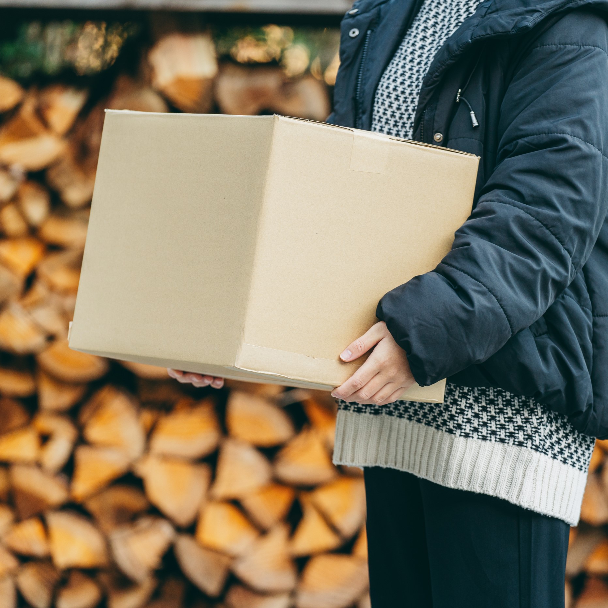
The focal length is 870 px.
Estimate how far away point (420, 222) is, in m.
1.041
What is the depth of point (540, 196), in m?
0.991
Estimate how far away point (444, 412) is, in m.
1.102
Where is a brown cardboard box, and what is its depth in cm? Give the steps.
Location: (258, 242)
Endpoints: (82, 269), (468, 211)
Size in pixels = √((468 − 82)² + (269 − 211)²) = 390 px
Physical size ≈ 46.0 cm
Depth = focal length × physical size / size in pixels = 870 × 46.0 / 390 = 102.6 cm
